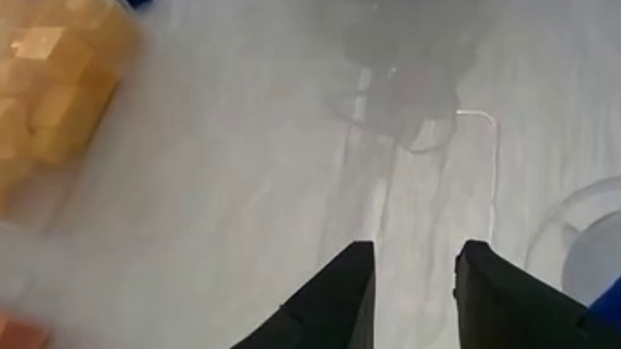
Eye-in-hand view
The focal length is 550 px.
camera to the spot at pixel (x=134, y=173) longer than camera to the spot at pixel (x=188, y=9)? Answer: no
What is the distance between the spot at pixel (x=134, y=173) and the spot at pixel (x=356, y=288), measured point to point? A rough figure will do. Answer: 38 centimetres
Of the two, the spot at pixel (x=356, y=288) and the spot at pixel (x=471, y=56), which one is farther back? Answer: the spot at pixel (x=471, y=56)
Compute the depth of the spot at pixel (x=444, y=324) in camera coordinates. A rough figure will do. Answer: 30 centimetres
